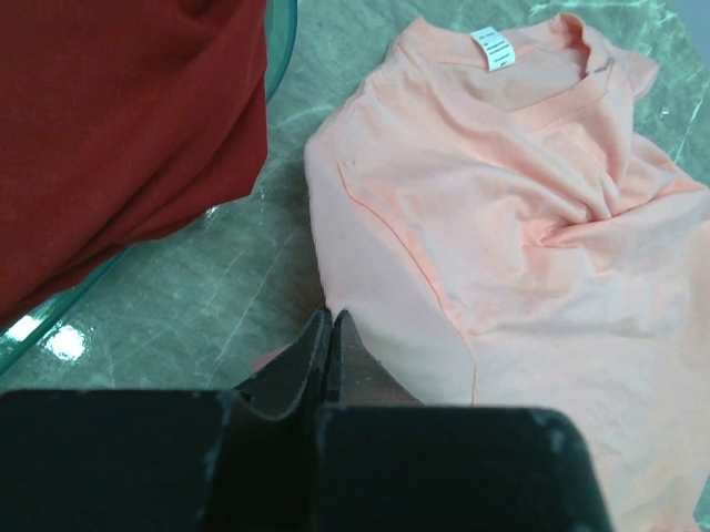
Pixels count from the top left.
### Guess how far the surface at <323, 99> is from the lens. (in mm) Digits only.
290

### From the camera, how far is the surface at <636, 492>? (in mm) Digits only.
418

### Can you tell how far the surface at <186, 129> is from the camera? (in mm) Digits only.
131

